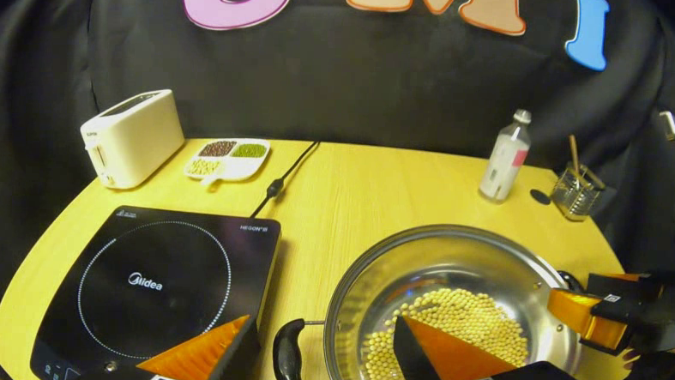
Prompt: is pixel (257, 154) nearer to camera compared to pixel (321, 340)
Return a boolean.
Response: false

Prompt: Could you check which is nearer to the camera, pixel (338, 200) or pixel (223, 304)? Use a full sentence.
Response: When pixel (338, 200) and pixel (223, 304) are compared by distance to the camera, the closer is pixel (223, 304).

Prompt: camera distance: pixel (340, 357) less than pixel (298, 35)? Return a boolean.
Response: true

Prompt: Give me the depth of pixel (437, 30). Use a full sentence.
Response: Pixel (437, 30) has a depth from the camera of 0.394 meters.

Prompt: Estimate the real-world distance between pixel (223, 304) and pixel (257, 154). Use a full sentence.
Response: The real-world distance between pixel (223, 304) and pixel (257, 154) is approximately 0.354 meters.

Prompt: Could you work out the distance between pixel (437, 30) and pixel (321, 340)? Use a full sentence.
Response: Pixel (437, 30) and pixel (321, 340) are 0.559 meters apart.

